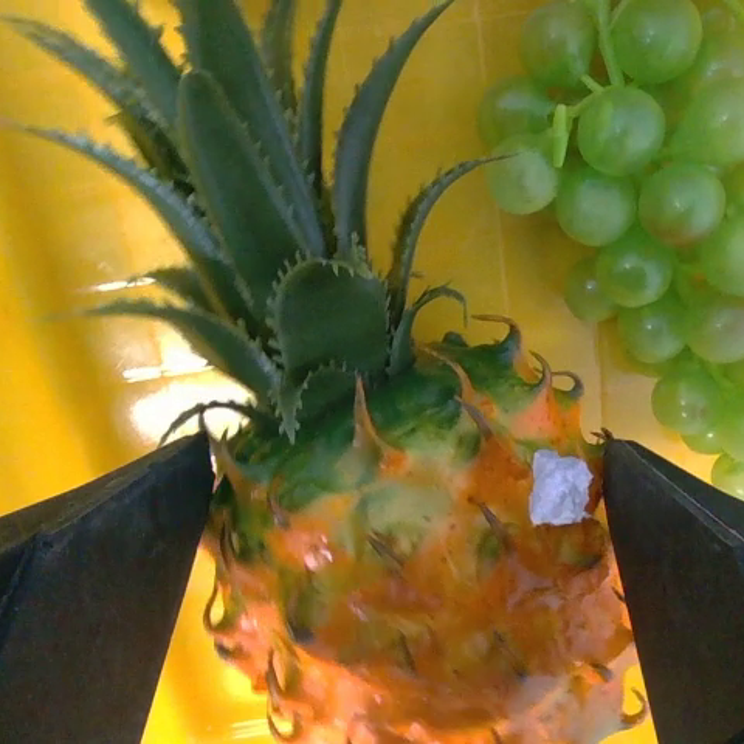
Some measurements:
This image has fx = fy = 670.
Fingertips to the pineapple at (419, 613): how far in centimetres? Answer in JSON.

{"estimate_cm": 4.0}

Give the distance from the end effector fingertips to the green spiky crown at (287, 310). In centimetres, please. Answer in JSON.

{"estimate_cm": 4.7}

